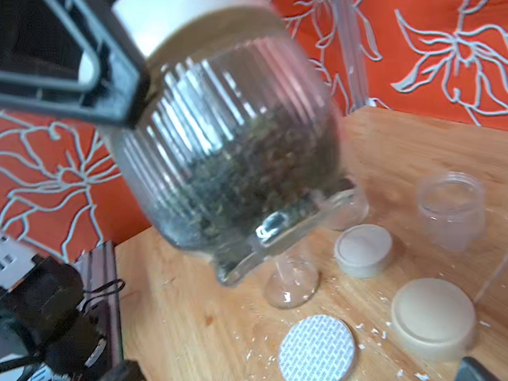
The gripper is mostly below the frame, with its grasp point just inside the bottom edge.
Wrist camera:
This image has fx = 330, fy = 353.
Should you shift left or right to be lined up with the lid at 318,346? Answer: In the photo, the lid at 318,346 is found to the right of the gripper.
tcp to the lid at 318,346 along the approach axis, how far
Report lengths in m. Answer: For the fingertips to be even with the lid at 318,346, the arm must advance 0.185m.
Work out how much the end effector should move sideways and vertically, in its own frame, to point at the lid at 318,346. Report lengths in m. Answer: To center the lid at 318,346 on the tool axis, the gripper moves 0.021m right and 0.213m down.
